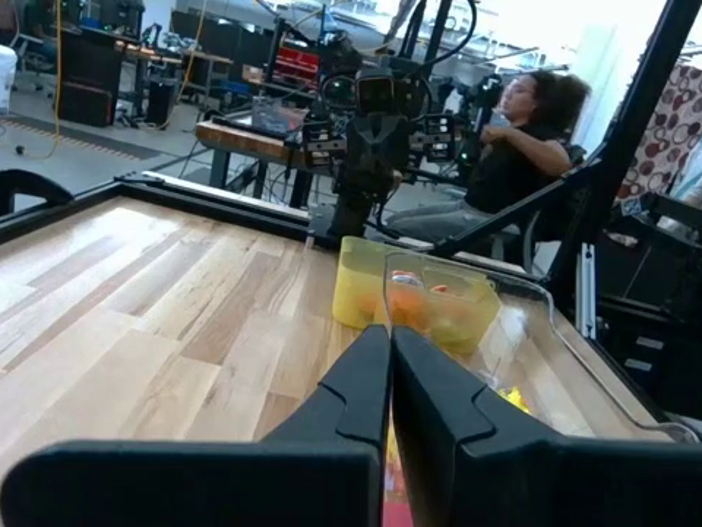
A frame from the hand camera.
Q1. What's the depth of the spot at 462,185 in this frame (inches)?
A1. 83.4 in

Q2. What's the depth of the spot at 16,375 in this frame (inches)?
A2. 13.1 in

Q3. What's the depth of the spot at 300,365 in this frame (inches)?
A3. 17.3 in

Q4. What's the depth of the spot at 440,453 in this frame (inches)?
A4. 2.7 in

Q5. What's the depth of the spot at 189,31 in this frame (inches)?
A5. 187.4 in

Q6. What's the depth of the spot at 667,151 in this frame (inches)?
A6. 129.2 in

